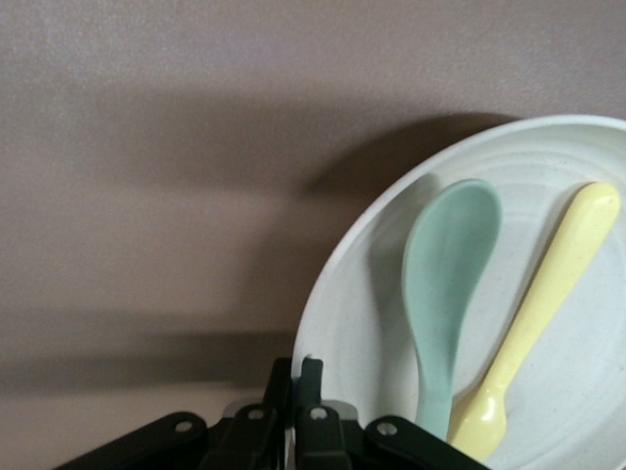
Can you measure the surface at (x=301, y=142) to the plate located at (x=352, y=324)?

Around 7.4 centimetres

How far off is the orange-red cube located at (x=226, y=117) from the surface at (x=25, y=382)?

No orange-red cube visible

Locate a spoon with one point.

(x=448, y=271)

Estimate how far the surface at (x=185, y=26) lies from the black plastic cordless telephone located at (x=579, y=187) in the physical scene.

Not in view

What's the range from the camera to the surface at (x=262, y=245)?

Around 15.4 centimetres

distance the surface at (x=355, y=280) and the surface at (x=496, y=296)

Around 6.8 centimetres

